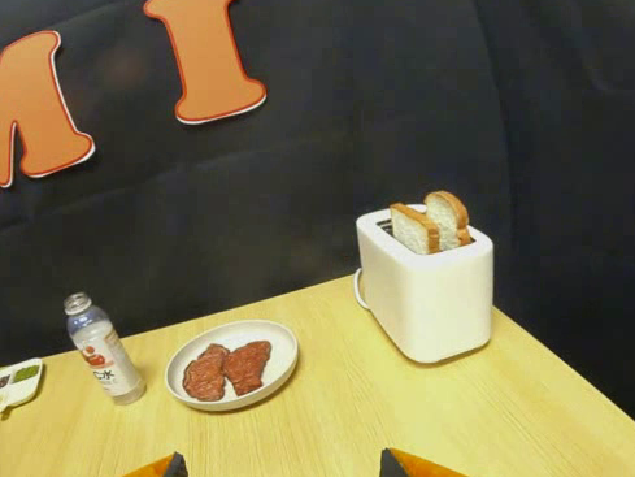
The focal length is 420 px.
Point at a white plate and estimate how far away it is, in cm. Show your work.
Position in the image: (255, 329)
Endpoints: (166, 385), (297, 347)
Apparent size = sqrt((297 - 166)^2 + (385 - 347)^2) = 136 px
Physical size: about 20.3 cm
Depth = focal length * physical size / apparent size = 420 * 20.3 / 136 = 62.7 cm
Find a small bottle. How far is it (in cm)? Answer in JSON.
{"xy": [94, 335], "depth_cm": 53.1}
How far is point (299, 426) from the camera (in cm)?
45.6
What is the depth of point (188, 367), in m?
0.609
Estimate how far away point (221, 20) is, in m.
0.586
